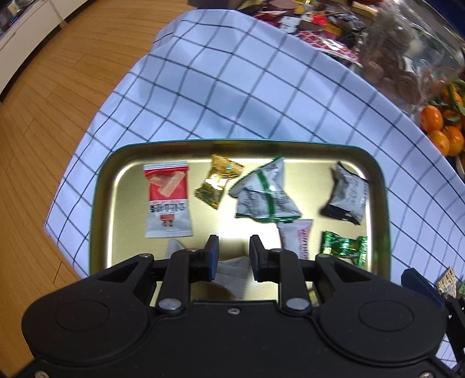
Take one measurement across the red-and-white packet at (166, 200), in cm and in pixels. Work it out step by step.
Actual size ≈ 4.1 cm
Endpoints: (148, 201), (187, 199)
Apparent size = √((187 - 148)² + (201 - 199)²) = 39 px
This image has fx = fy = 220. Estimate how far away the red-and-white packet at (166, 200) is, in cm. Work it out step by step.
Depth = focal length · actual size / apparent size = 220 · 4.1 / 39 = 23.1 cm
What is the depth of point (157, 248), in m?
0.211
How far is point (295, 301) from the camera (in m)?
0.060
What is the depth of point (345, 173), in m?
0.208
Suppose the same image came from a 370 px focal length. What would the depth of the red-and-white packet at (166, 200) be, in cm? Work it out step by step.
Depth = focal length · actual size / apparent size = 370 · 4.1 / 39 = 38.9 cm
